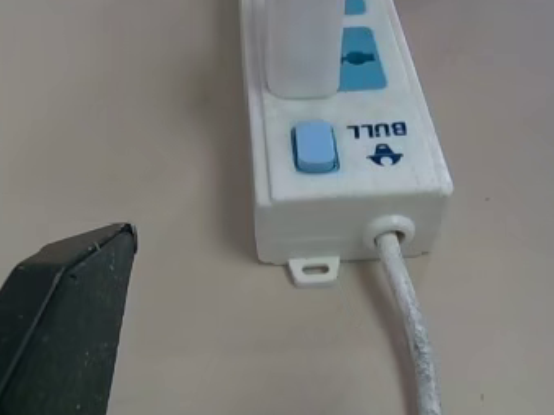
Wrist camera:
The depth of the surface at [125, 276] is 0.098 m.
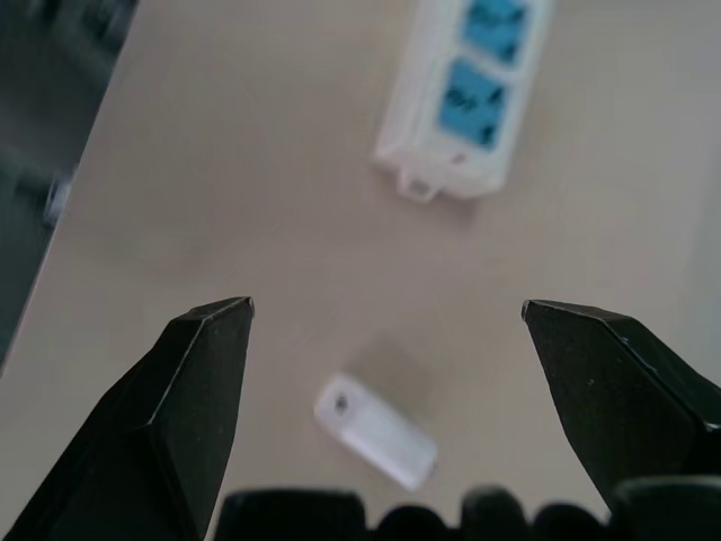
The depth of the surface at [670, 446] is 0.061 m.
